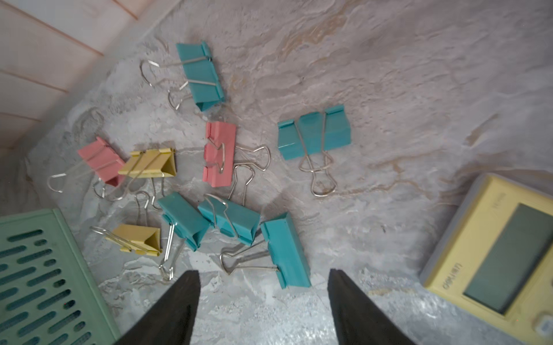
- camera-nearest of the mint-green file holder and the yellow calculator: the yellow calculator
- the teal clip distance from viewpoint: 152 millimeters
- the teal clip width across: 27 millimeters
